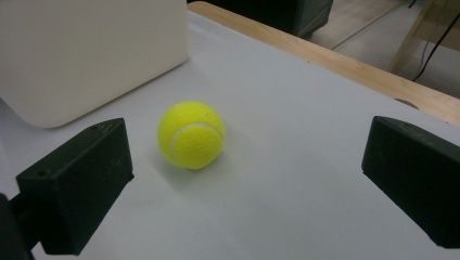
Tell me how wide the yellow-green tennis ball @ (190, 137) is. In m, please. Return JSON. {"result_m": 0.063}
